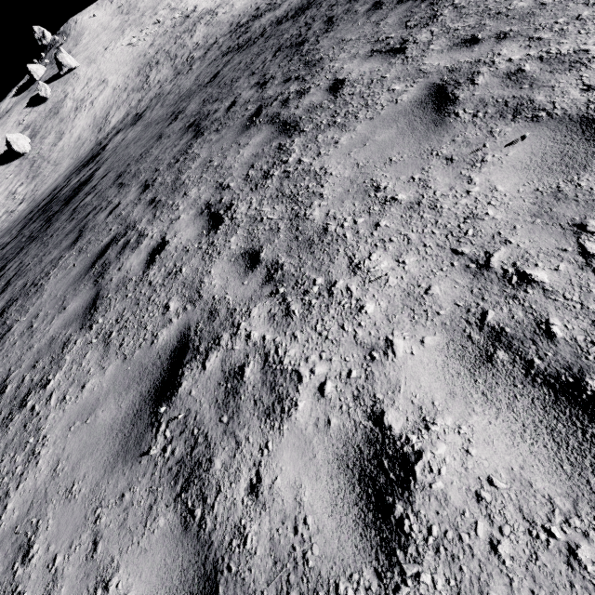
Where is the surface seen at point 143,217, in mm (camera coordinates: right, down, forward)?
(-2927, -1530, 5660)

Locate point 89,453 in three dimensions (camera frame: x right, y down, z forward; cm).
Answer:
(-174, 131, 250)

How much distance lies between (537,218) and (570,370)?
3.66ft

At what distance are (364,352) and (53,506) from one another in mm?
2692

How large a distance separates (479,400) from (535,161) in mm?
2030

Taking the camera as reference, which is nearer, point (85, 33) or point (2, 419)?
point (2, 419)

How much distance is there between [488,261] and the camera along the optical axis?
6.70 ft

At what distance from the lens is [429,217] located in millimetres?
2482

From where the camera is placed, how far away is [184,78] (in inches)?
860

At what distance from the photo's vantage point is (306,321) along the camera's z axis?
236 cm

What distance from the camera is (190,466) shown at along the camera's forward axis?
2.04m

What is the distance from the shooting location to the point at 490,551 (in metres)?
1.25

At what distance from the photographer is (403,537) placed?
1.38 m

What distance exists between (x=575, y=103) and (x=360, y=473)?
135 inches

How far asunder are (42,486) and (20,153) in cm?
4610

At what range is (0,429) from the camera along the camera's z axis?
3.36 meters

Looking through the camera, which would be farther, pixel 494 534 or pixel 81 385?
pixel 81 385

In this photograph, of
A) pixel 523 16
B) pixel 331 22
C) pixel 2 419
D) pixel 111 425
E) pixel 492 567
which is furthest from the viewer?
pixel 331 22

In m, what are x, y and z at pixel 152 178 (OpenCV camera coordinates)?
(-3.59, -2.96, 7.38)

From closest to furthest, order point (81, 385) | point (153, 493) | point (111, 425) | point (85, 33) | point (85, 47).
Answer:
point (153, 493), point (111, 425), point (81, 385), point (85, 47), point (85, 33)

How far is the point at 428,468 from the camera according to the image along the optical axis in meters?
1.50

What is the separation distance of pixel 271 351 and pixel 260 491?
3.00ft

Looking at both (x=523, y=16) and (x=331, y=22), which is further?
(x=331, y=22)
